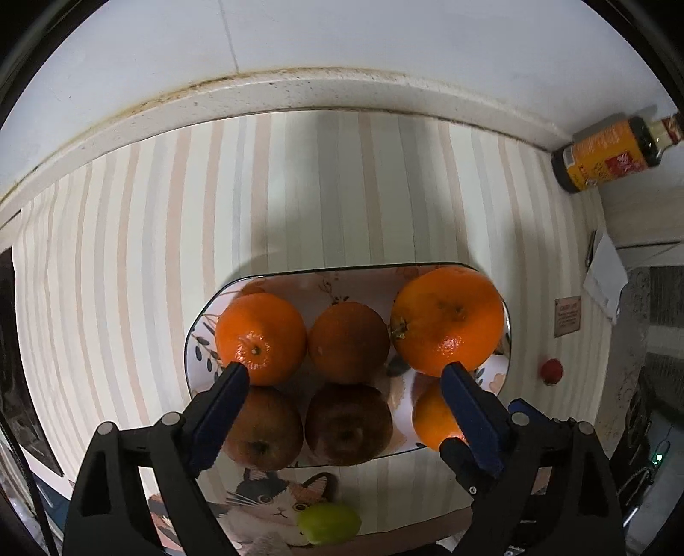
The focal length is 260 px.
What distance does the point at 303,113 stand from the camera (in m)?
0.20

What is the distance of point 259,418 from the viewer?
139mm

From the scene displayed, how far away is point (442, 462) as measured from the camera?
22.7 centimetres

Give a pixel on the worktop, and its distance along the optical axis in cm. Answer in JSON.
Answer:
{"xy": [299, 184], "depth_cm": 20.4}

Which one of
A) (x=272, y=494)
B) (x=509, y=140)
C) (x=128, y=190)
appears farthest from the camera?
(x=509, y=140)

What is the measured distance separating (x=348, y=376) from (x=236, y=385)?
0.254ft

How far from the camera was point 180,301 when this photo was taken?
192 mm

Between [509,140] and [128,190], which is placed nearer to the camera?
[128,190]

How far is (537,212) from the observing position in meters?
0.24

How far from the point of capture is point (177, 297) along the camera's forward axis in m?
0.19

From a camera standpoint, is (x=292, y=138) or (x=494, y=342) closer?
(x=494, y=342)

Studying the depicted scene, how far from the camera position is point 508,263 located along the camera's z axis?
0.761ft

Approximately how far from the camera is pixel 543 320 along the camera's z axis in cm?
24.2

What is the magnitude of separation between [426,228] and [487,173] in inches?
4.17

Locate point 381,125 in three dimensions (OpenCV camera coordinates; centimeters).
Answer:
(3.6, -15.7, 21.2)

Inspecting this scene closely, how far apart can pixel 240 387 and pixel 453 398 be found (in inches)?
3.55

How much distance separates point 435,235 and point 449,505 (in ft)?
1.08

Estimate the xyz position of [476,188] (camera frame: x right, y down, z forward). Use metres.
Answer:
(0.134, -0.104, 0.226)
